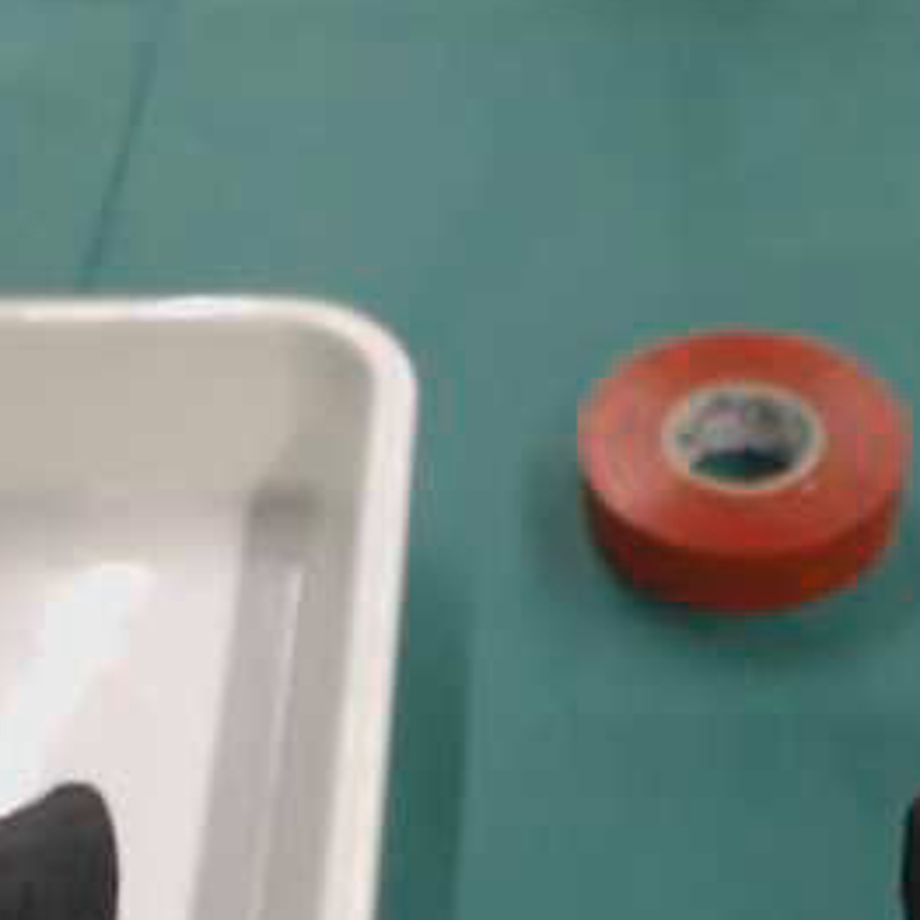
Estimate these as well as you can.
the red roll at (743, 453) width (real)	0.07 metres
